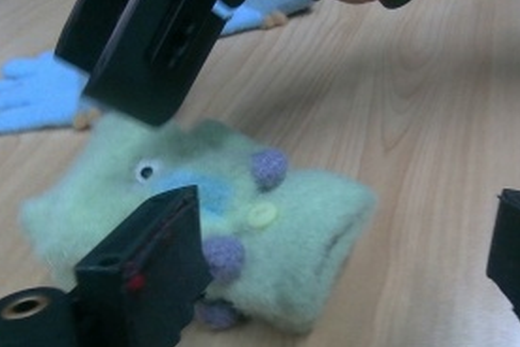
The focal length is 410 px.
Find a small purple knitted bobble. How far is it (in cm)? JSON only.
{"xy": [268, 159], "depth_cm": 14.6}
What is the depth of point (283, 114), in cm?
23.4
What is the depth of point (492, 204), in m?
0.176
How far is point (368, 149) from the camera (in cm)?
20.7
